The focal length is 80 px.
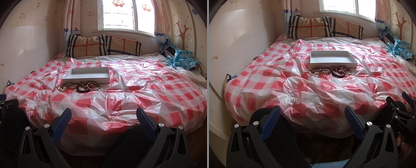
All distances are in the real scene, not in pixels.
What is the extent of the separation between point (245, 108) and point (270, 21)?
1.297 m

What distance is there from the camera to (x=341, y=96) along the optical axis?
0.253 metres

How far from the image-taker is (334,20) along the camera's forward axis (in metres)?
0.886

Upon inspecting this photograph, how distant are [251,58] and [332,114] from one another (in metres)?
0.907

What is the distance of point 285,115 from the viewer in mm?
252

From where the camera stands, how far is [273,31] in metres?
1.004

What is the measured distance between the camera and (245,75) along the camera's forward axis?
15.98 inches

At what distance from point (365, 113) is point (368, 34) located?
1.495 m

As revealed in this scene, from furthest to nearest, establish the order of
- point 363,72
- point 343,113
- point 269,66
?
point 269,66 > point 363,72 > point 343,113

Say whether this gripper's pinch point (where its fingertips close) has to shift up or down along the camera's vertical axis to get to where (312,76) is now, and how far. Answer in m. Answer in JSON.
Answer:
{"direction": "up", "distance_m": 0.072}

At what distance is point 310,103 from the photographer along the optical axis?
266mm

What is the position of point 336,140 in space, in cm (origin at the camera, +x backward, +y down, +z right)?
(-51.6, 46.7, 20.3)

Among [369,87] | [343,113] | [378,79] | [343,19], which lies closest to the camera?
[343,113]

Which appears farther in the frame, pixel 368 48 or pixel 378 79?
pixel 368 48

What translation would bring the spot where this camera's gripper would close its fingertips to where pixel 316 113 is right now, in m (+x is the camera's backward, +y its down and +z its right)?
(-0.117, 0.059, 0.016)

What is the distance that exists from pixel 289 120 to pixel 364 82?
1.180 feet

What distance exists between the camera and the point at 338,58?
1.747 ft

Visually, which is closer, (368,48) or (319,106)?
(319,106)

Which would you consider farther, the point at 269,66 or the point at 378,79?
the point at 269,66

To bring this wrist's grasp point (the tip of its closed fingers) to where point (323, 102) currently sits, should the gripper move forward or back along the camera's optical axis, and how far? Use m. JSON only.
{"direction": "forward", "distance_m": 0.131}

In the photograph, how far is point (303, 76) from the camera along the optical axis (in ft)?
1.363

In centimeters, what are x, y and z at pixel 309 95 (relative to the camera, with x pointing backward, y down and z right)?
(-28.7, 4.0, -0.8)

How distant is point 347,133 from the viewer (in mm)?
264

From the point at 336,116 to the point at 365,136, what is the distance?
0.207 metres

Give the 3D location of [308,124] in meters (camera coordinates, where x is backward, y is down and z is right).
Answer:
(-0.261, 0.143, -0.013)

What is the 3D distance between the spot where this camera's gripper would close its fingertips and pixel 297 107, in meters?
0.151

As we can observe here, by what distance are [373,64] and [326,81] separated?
0.407m
